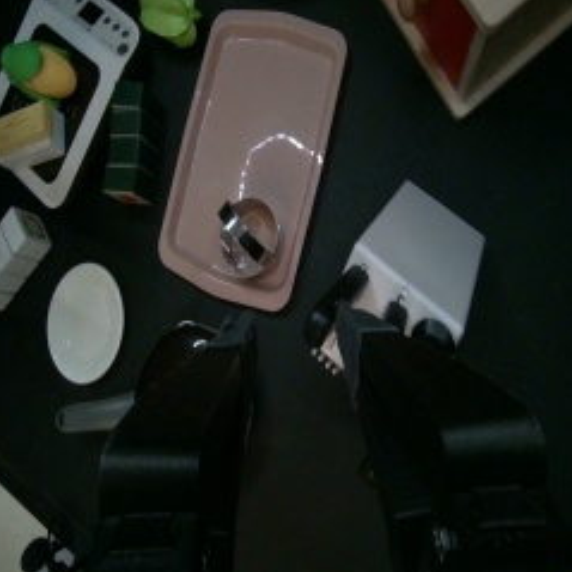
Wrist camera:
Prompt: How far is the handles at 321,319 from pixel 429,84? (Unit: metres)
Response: 0.266 m

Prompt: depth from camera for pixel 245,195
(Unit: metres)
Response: 0.379 m

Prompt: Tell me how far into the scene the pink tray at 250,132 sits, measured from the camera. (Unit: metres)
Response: 0.383 m

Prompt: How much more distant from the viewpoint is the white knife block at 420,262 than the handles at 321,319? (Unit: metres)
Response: 0.054 m

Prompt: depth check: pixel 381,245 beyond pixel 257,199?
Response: No

